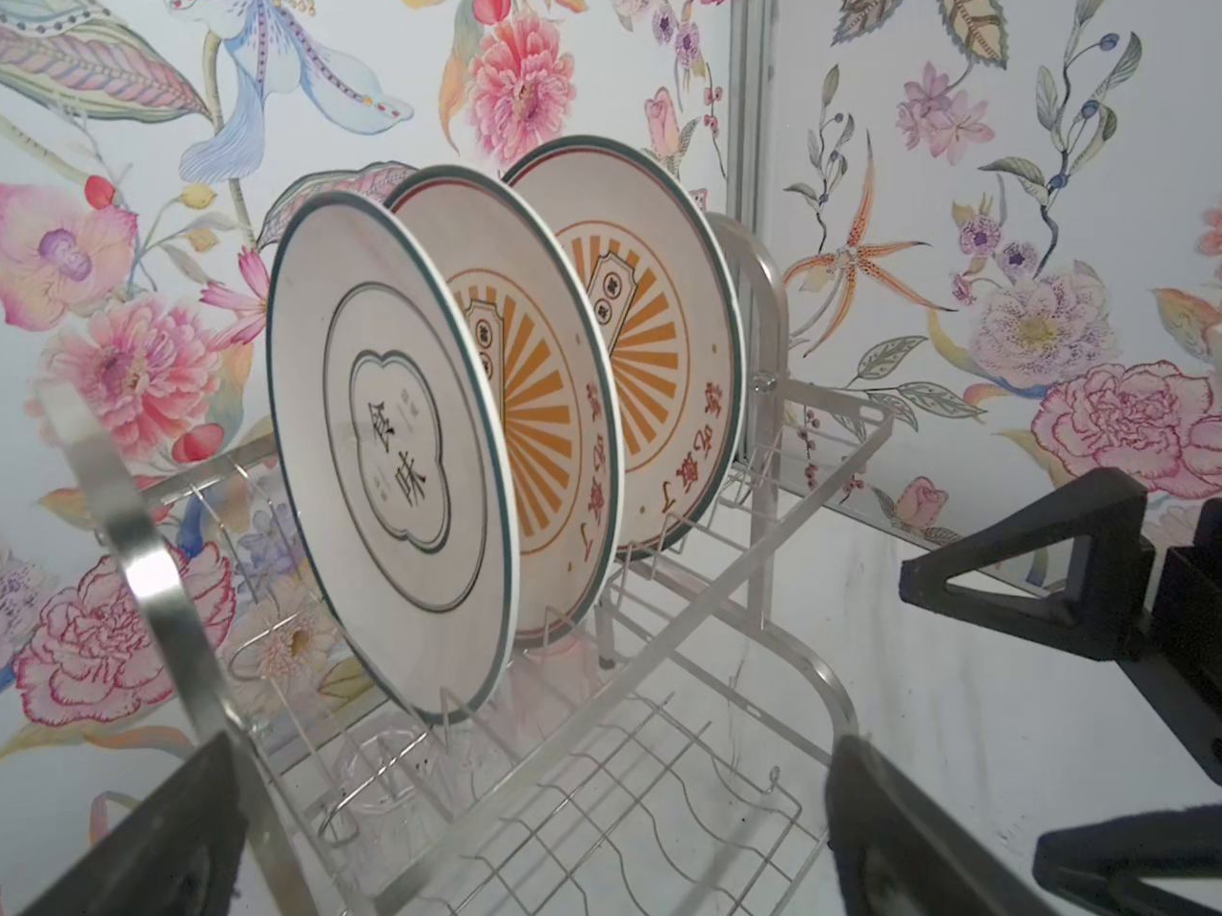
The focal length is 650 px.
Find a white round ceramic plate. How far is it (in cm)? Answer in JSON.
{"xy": [383, 401], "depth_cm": 27.3}
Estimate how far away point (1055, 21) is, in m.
0.554
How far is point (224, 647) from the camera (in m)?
0.562
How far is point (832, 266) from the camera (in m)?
0.778
